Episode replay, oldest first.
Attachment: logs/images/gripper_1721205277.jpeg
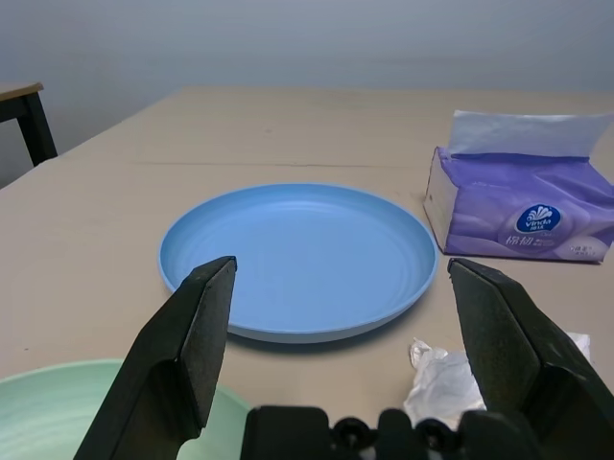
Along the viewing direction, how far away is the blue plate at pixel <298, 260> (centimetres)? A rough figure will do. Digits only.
27
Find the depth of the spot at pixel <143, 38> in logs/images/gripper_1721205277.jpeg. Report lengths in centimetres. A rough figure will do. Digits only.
127
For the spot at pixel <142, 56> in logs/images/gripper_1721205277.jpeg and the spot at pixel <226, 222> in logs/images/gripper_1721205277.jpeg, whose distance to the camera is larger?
spot at pixel <142, 56> in logs/images/gripper_1721205277.jpeg
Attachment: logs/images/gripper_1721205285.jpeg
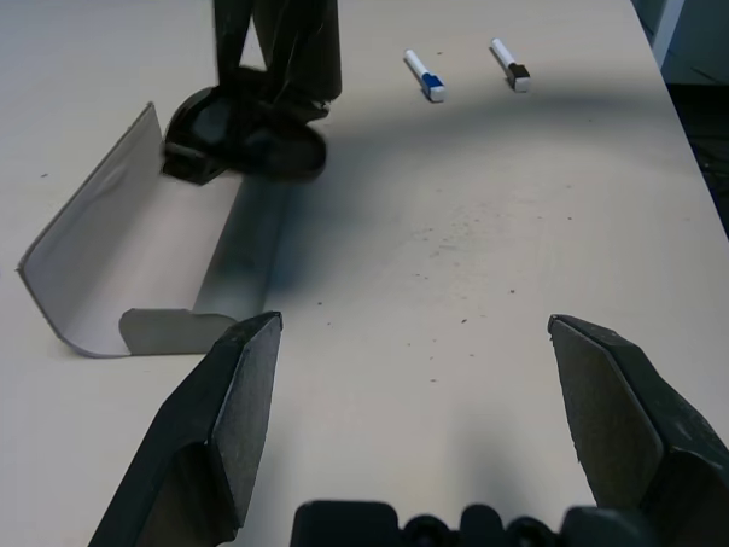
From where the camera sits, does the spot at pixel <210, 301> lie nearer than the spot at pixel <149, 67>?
Yep
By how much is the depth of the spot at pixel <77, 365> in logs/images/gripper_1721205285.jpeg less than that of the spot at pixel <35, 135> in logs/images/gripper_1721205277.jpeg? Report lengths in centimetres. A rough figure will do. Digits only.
85
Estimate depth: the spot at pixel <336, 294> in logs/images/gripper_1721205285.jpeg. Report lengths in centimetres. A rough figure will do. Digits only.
23
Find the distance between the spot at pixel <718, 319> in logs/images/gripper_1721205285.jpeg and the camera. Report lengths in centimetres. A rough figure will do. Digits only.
19
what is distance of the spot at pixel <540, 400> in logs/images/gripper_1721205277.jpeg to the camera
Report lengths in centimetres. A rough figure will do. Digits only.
8
